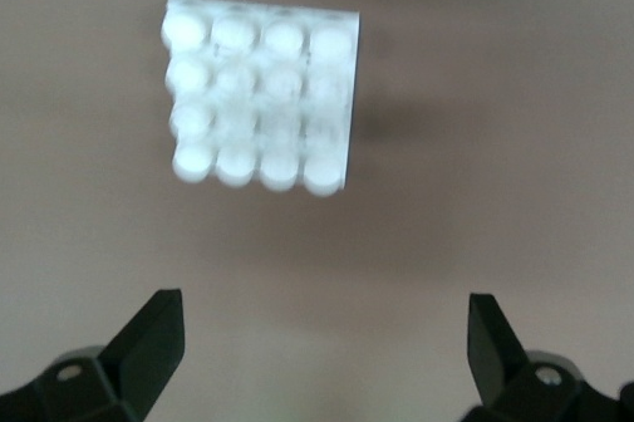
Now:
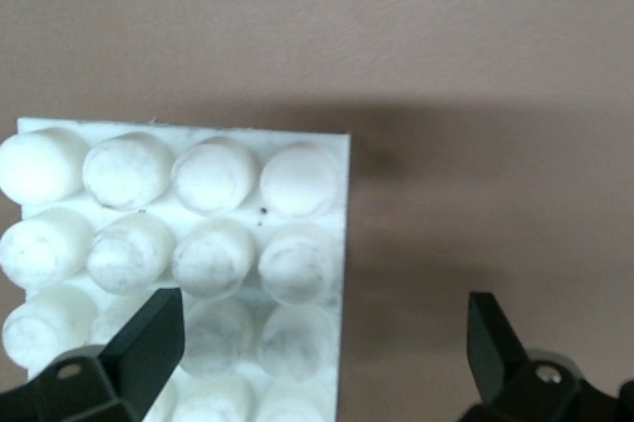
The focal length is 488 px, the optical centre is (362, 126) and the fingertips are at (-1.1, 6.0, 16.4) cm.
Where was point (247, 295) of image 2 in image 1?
[300, 103]
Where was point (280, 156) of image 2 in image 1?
[320, 25]
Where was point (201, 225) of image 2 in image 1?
[277, 67]
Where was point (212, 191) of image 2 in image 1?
[284, 44]
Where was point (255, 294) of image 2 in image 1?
[305, 103]
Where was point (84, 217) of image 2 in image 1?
[213, 55]
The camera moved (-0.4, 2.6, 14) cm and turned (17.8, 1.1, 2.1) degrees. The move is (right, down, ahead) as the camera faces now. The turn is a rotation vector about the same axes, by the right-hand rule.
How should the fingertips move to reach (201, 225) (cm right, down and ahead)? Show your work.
Same point in image 1: (277, 67)
Lens distortion: small
With the camera's turn undone = (277, 67) rotated by (-17.8, -1.1, -2.1) degrees = (267, 223)
Parallax in x = 267 - 201 = 66 px
Pixels from centre = 267 - 362 = -95 px
Depth = (focal length * move right - pixels from centre * move ahead) / parallax = (488 * (-0.4) - (-95) * 14) / 66 = (-195.2 - (-1330)) / 66 = 1134.8 / 66 = 17.2 cm
Right of the camera = (x - centre x) * depth / focal length = (201 - 362) * 17.2 / 488 = -5.7 cm
Down from the camera = (y - centre y) * depth / focal length = (225 - 126) * 17.2 / 488 = 3.5 cm
Offset = (right, down, depth) - fingertips = (-5.7, 3.5, 17.2) - (-1.1, 6.0, 16.4) = (-4.6, -2.5, 0.8) cm
If I closed now, would that point be between the fingertips? no
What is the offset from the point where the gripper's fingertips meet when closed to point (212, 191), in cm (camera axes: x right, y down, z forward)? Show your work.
Same point in image 1: (284, 44)
Lens distortion: small
With the camera's turn undone = (284, 44) rotated by (-17.8, -1.1, -2.1) degrees = (274, 200)
Parallax in x = 274 - 212 = 62 px
Pixels from centre = 274 - 362 = -88 px
Depth = (focal length * move right - pixels from centre * move ahead) / parallax = (488 * (-0.4) - (-88) * 14) / 62 = (-195.2 - (-1232)) / 62 = 1036.8 / 62 = 16.7 cm
Right of the camera = (x - centre x) * depth / focal length = (212 - 362) * 16.7 / 488 = -5.1 cm
Down from the camera = (y - centre y) * depth / focal length = (191 - 126) * 16.7 / 488 = 2.2 cm
Offset = (right, down, depth) - fingertips = (-5.1, 2.2, 16.7) - (-1.1, 6.0, 16.4) = (-4.0, -3.8, 0.3) cm
If I closed now, would that point be between the fingertips? no
